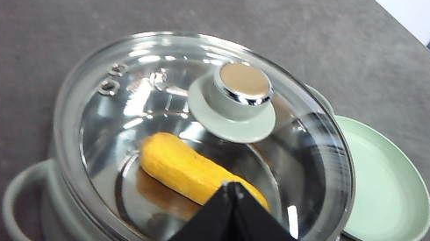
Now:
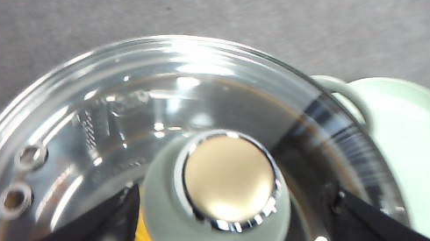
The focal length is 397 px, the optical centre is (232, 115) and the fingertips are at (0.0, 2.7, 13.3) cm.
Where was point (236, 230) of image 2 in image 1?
[245, 104]
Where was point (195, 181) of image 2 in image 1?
[226, 79]
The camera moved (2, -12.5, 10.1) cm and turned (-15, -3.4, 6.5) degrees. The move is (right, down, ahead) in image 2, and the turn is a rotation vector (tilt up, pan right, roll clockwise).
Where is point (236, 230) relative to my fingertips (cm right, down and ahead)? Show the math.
In image 1: (245, 104)
Lens distortion: small
With the camera's turn undone = (245, 104) rotated by (15, 3.4, -6.5) degrees = (262, -6)
Shift in y = -6 - 230 = -236 px
Pixels from centre = -6 - 115 = -121 px
Depth = (focal length * move down - pixels from centre * move ahead) / shift = (397 * (-12.5) - (-121) * 10.1) / (-236) = (-4962.5 - (-1222.1)) / (-236) = -3740.4 / (-236) = 15.8 cm
Right of the camera = (x - centre x) * depth / focal length = (236 - 232) * 15.8 / 397 = 0.2 cm
Down from the camera = (y - centre y) * depth / focal length = (230 - 115) * 15.8 / 397 = 4.6 cm
From the fingertips = (right, down, depth) - fingertips = (0.2, 4.6, 15.8) - (0.0, 2.7, 13.3) = (0.2, 1.9, 2.5) cm
Between the fingers? no
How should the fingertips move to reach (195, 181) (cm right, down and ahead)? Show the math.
In image 1: (226, 79)
Lens distortion: small
With the camera's turn undone = (226, 79) rotated by (15, 3.4, -6.5) degrees = (240, -31)
Shift in y = -31 - 181 = -212 px
Pixels from centre = -31 - 115 = -146 px
Depth = (focal length * move down - pixels from centre * move ahead) / shift = (397 * (-12.5) - (-146) * 10.1) / (-212) = (-4962.5 - (-1474.6)) / (-212) = -3487.9 / (-212) = 16.5 cm
Right of the camera = (x - centre x) * depth / focal length = (195 - 232) * 16.5 / 397 = -1.5 cm
Down from the camera = (y - centre y) * depth / focal length = (181 - 115) * 16.5 / 397 = 2.7 cm
From the fingertips = (right, down, depth) - fingertips = (-1.5, 2.7, 16.5) - (0.0, 2.7, 13.3) = (-1.5, 0.0, 3.2) cm
Between the fingers? no
